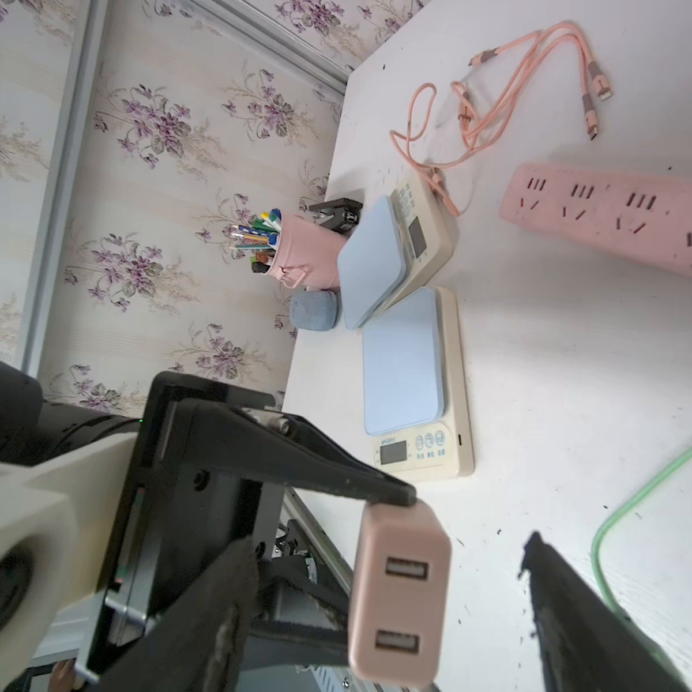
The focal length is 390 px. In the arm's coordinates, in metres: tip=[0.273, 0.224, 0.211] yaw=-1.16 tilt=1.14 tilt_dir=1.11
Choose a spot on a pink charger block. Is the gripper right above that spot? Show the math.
Pink charger block: at (398, 599)
Going straight down, the gripper lands at: (453, 555)
Offset right in the picture ≈ -0.011 m
Offset up in the picture ≈ -0.011 m
Picture right, in the arm's axes = (cos(yaw), sin(yaw)) = (cos(-1.16), sin(-1.16)) = (0.399, -0.917)
Picture up, in the arm's axes = (-sin(yaw), cos(yaw)) = (0.917, 0.399)
Move = offset right * picture right + offset up * picture up = -0.011 * (0.399, -0.917) + (-0.011) * (0.917, 0.399) = (-0.014, 0.006) m
New position = tip + move = (0.273, 0.224) + (-0.014, 0.006) = (0.259, 0.230) m
Distance to move = sqrt((-0.014)^2 + 0.006^2) = 0.015 m
Lined up (within 0.02 m)? 0.015 < 0.02, so yes
